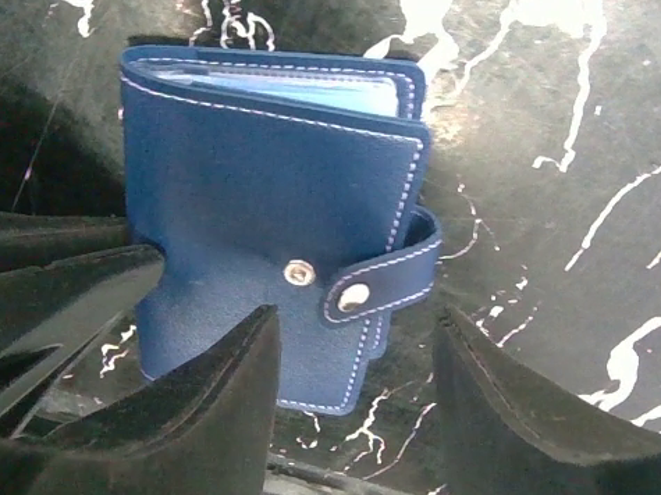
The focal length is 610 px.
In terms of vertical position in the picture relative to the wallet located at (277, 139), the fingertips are further down.
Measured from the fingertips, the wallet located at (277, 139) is 4.8cm away.
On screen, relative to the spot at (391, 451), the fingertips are higher.
